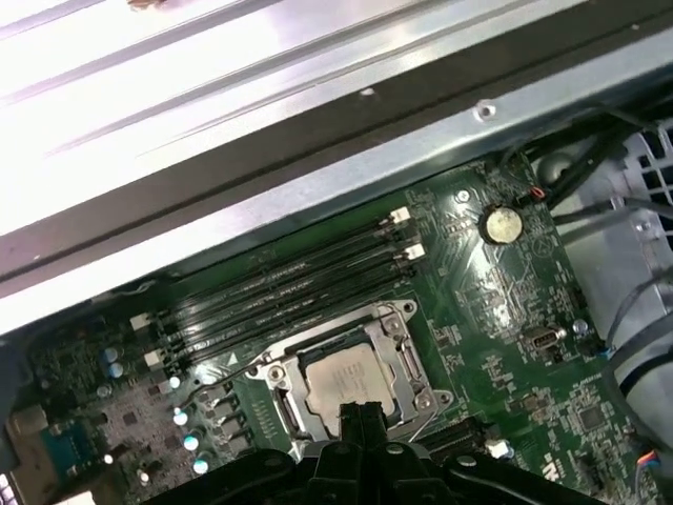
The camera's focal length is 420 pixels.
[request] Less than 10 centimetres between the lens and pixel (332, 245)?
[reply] no
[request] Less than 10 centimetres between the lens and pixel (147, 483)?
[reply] no
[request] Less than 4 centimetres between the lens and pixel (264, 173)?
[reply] no
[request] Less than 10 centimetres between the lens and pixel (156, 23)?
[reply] no
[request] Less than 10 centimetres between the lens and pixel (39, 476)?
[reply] no
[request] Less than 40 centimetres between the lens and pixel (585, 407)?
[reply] yes
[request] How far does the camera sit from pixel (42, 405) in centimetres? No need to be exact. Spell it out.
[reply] twenty-one centimetres
